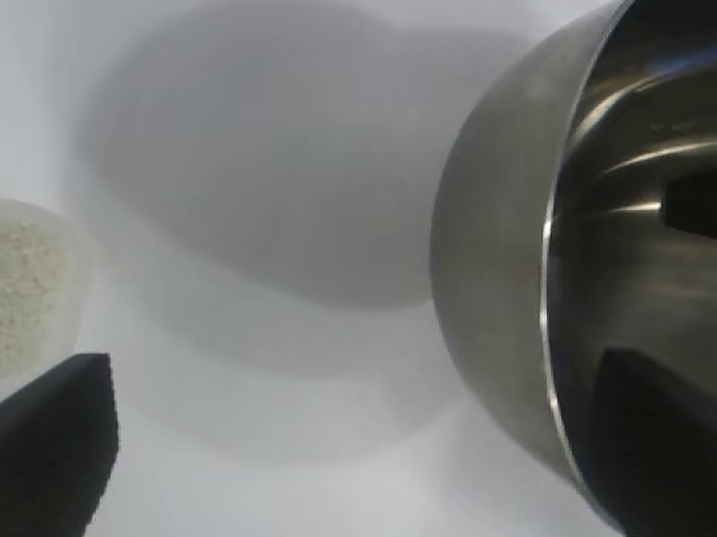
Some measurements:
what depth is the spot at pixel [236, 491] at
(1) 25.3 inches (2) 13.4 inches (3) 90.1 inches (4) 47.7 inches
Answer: 2
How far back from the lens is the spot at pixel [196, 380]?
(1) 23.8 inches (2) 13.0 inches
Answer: 2
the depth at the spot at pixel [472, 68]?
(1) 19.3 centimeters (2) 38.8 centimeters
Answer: 2
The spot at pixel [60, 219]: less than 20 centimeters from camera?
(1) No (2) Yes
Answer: 1
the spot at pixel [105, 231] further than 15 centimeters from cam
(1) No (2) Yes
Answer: 2
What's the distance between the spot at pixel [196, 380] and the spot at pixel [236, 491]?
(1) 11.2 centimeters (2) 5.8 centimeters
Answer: 2
